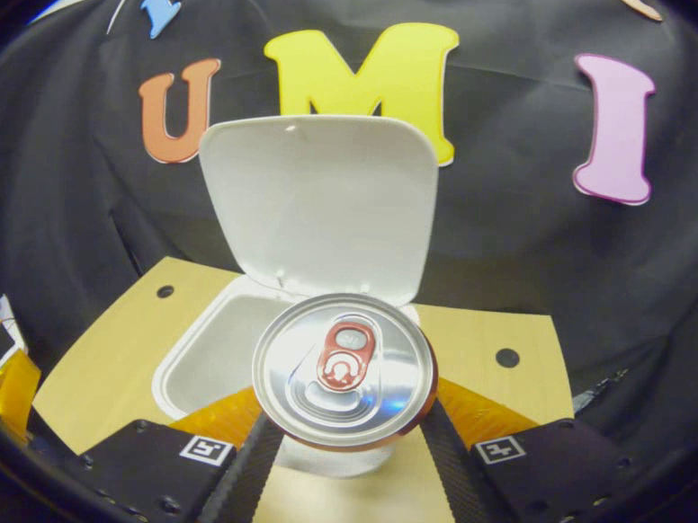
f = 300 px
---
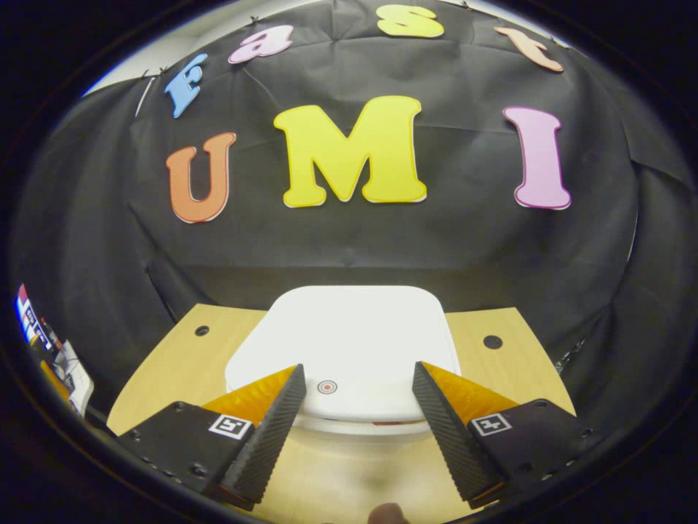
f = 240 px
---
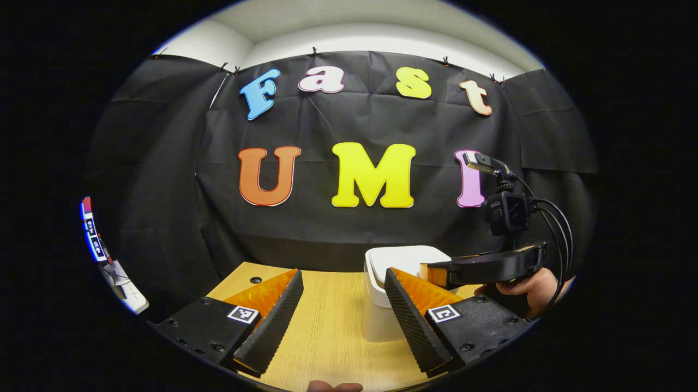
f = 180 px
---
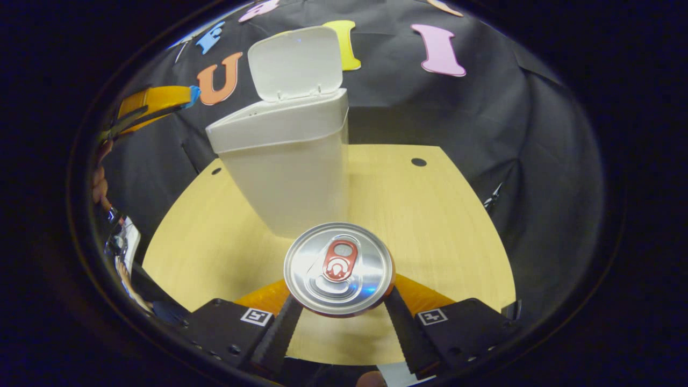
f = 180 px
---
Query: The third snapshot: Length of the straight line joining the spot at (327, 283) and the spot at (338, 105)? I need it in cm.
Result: About 82.8 cm
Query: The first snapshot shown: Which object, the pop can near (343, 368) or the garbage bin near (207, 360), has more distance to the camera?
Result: The garbage bin
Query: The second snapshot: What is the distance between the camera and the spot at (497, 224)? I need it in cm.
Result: About 45.7 cm
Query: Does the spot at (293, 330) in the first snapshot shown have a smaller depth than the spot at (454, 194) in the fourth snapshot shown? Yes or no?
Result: Yes
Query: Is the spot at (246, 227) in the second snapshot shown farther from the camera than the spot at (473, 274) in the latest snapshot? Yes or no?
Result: Yes
